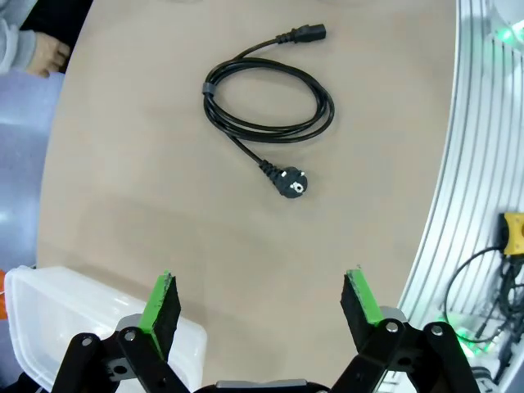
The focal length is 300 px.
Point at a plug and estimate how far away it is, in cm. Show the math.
Pixel: (290, 180)
Endpoints: (274, 184), (295, 168)
Size in the image = √((295 - 274)² + (184 - 168)²) = 26 px
True size ≈ 3.1 cm
Depth = focal length · true size / size in the image = 300 · 3.1 / 26 = 35.8 cm
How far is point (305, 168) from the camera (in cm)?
36.2
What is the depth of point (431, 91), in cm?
33.0
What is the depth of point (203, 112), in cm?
37.2
